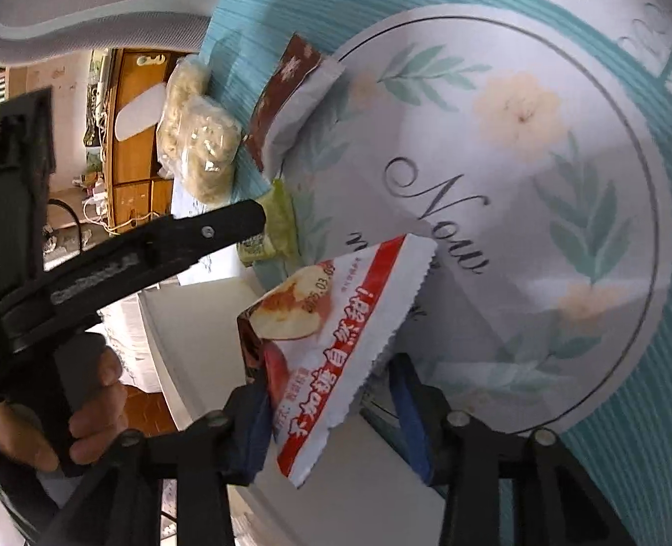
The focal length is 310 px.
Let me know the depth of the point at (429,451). Roughly 6.9 cm.
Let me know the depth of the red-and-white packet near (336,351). Roughly 10.0 cm.
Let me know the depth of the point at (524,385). Roughly 9.7 cm.
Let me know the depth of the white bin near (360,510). Roughly 11.6 cm.
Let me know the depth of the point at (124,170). Roughly 85.0 cm.
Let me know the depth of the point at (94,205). Roughly 108.7 cm.
